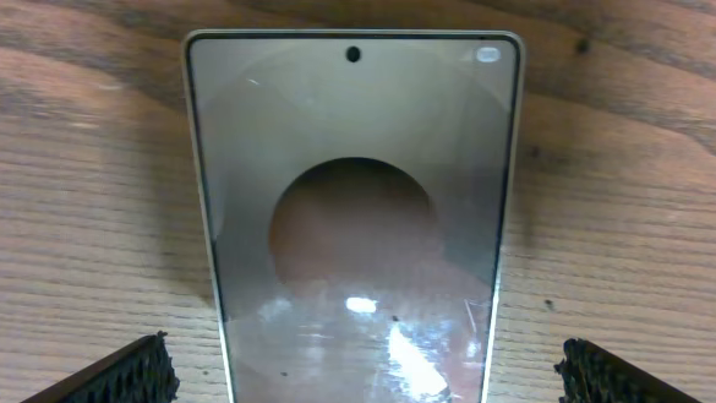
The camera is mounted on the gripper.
Question: depth from camera for the phone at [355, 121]
(Unit: cm) A rough figure will do. Digits only.
Answer: 10

Question: What left-right and up-down translation of the end effector aligns it with the phone, leaving depth alone? (Unit: cm) A rough figure will do.
Answer: 0 left; 5 up

